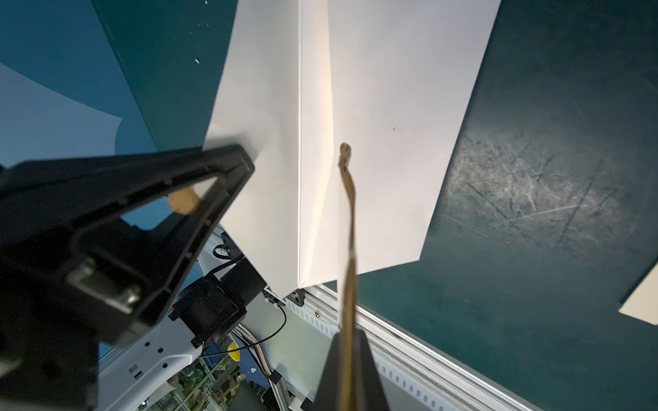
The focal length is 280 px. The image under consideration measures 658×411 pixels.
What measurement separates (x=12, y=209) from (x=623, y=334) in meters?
0.333

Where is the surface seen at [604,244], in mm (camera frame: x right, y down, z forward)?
(179, 24, 174)

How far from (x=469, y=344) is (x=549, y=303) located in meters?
0.105

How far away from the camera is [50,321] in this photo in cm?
9.8

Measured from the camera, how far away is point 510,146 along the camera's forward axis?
0.179 metres

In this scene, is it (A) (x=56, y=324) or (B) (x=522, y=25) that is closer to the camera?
(A) (x=56, y=324)

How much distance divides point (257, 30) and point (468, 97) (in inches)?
5.53

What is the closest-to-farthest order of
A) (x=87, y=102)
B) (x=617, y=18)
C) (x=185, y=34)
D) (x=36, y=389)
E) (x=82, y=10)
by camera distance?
(x=36, y=389)
(x=617, y=18)
(x=185, y=34)
(x=82, y=10)
(x=87, y=102)

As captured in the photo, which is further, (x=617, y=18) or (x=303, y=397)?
(x=303, y=397)

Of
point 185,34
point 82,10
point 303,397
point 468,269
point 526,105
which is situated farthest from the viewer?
point 303,397

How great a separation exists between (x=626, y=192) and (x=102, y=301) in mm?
260

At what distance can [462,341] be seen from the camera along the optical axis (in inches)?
11.85

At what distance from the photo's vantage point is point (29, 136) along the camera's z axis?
0.471 meters

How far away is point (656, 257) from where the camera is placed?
0.526ft

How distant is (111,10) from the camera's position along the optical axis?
0.414m

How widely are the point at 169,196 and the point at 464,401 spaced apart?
40.3 centimetres

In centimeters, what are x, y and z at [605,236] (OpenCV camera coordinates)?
(17.7, 1.9, 17.1)

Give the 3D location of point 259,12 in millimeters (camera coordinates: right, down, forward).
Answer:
(-26, -68, 104)

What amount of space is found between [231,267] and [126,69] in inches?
14.18

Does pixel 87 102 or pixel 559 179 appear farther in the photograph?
pixel 87 102

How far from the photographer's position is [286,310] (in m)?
0.565

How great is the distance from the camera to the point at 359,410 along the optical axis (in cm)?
6.7

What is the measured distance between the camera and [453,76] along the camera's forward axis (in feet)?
0.579
